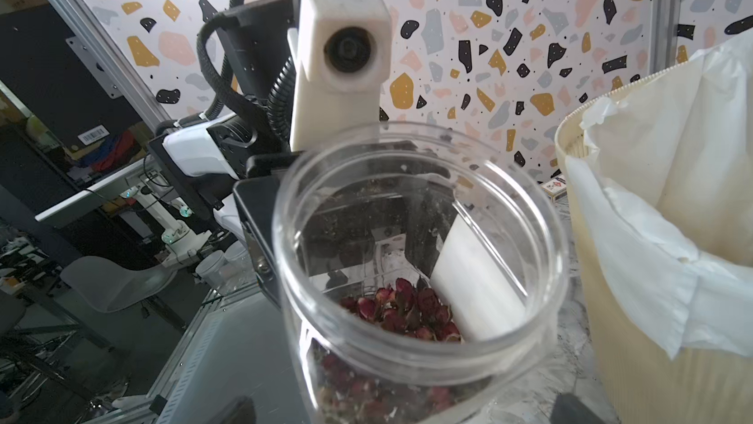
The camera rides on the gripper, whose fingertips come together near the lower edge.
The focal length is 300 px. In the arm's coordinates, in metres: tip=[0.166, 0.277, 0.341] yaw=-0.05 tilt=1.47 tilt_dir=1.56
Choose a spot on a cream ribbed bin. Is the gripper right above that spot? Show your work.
Cream ribbed bin: at (737, 423)
Going straight down, the gripper lands: below the image
Offset right in the image: about 0.146 m
Offset up in the image: about 0.038 m
Image right, in the arm's axes = (cos(yaw), sin(yaw)) = (cos(-0.05), sin(-0.05)) = (0.999, -0.050)
Image up, in the arm's axes = (-sin(yaw), cos(yaw)) = (0.050, 0.999)
Move = offset right * image right + offset up * image up = 0.146 * (0.999, -0.050) + 0.038 * (0.050, 0.999) = (0.148, 0.031) m
Target = tip + move = (0.166, 0.277) + (0.148, 0.031) = (0.314, 0.308) m
Distance to move = sqrt(0.148^2 + 0.031^2) = 0.151 m
Lined up (within 0.02 m)? 0.151 >= 0.02, so no
